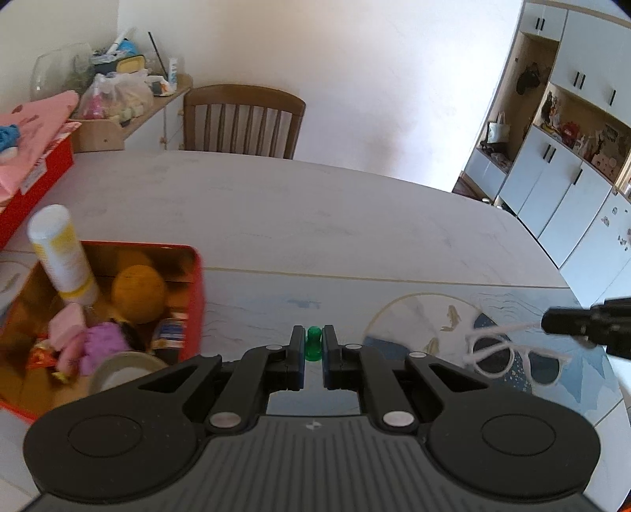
I need to know which of point (305, 243) and point (343, 354) is farther from the camera.
It's point (305, 243).
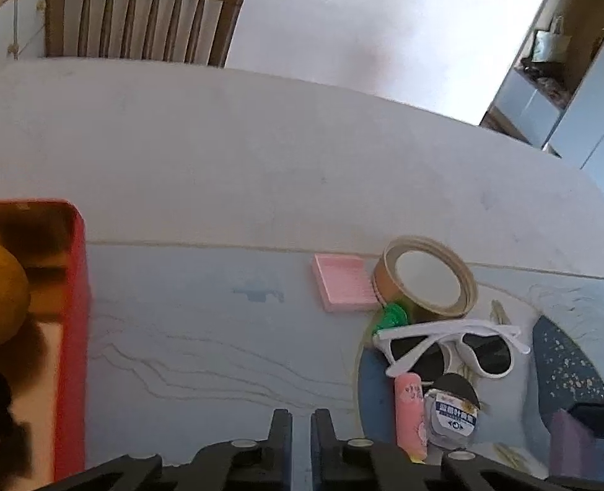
I need to know which of point (110, 194) and point (588, 147) is farther from the camera.
It's point (588, 147).
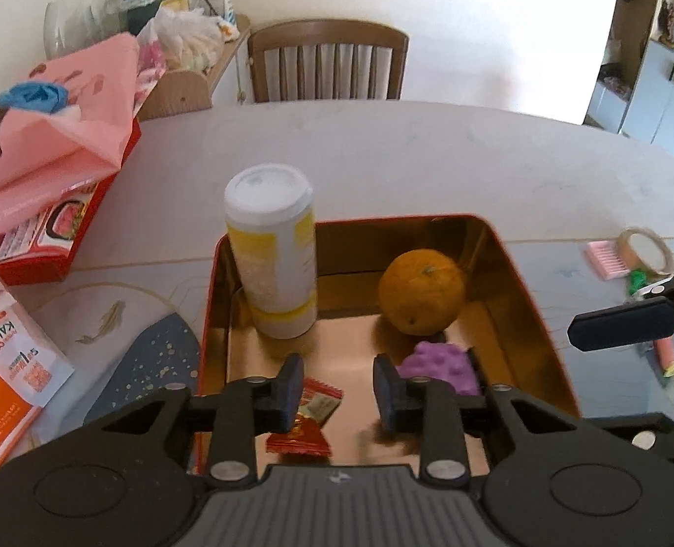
I need to know which of point (276, 228) and point (499, 242) is farther from the camera.
It's point (499, 242).
